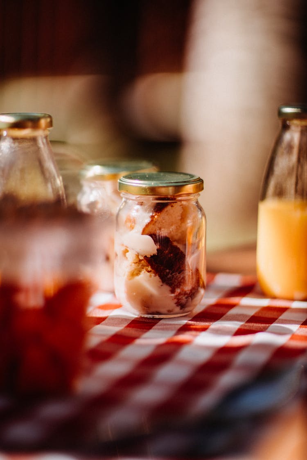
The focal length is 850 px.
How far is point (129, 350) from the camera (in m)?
0.58
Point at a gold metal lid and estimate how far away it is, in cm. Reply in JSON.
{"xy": [160, 183], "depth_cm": 61.3}
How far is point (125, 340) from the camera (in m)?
0.60
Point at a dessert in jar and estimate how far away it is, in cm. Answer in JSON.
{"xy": [159, 243], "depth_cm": 61.5}
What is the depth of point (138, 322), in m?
0.63
